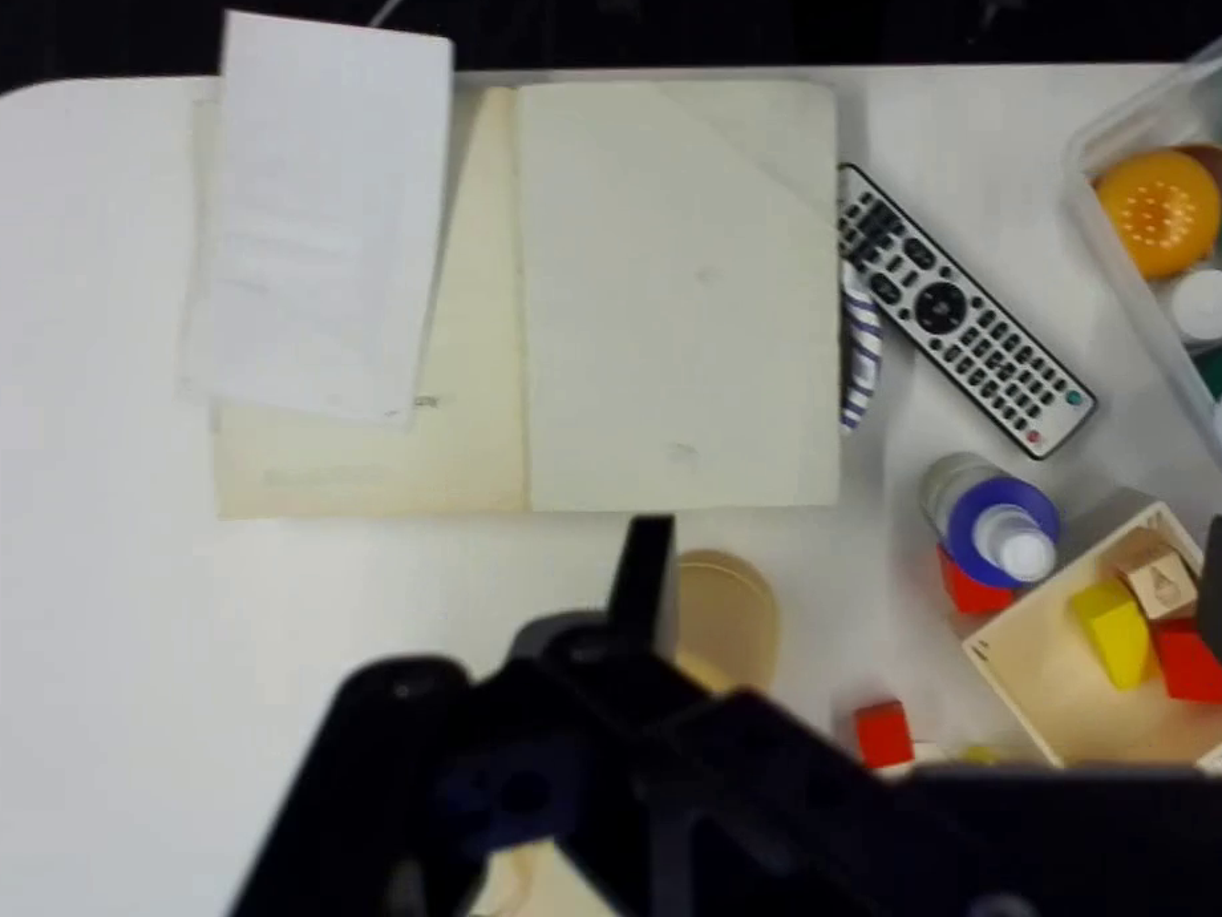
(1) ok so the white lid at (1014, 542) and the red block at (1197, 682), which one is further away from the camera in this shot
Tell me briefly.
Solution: Probably the red block.
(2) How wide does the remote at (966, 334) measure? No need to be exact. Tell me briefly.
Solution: Somewhere near 48 millimeters.
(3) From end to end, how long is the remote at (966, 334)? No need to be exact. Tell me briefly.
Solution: Looks like 182 millimeters.
